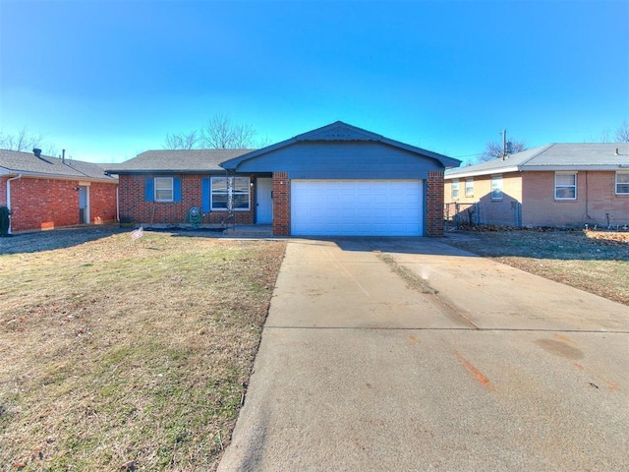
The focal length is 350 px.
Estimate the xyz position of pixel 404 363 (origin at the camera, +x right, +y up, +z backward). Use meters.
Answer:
(0.83, -1.17, -3.22)

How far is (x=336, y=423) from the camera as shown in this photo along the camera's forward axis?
236 centimetres

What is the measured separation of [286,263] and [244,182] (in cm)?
964

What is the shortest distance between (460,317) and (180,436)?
3.58 meters

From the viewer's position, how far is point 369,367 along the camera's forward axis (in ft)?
10.3

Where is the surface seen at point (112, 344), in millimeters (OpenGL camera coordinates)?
(-2001, -1076, -3459)

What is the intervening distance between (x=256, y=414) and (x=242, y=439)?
26cm

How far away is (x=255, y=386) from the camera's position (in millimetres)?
2801

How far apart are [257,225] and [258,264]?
8630 millimetres

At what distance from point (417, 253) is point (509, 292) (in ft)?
12.9

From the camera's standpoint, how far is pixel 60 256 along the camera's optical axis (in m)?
8.82

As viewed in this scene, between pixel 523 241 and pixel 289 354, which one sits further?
pixel 523 241

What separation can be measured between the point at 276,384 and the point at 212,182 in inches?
602

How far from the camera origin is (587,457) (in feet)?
6.66

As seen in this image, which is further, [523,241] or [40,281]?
[523,241]

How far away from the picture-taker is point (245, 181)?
55.1 feet

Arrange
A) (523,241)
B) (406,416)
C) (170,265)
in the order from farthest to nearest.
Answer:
(523,241)
(170,265)
(406,416)

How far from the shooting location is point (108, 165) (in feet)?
67.9

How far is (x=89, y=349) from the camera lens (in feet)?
11.0

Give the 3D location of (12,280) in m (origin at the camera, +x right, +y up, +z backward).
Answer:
(-5.28, -0.78, -6.10)

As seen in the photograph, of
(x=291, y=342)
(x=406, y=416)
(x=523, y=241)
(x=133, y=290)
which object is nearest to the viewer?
(x=406, y=416)

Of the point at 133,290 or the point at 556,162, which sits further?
the point at 556,162

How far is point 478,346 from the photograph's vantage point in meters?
3.59
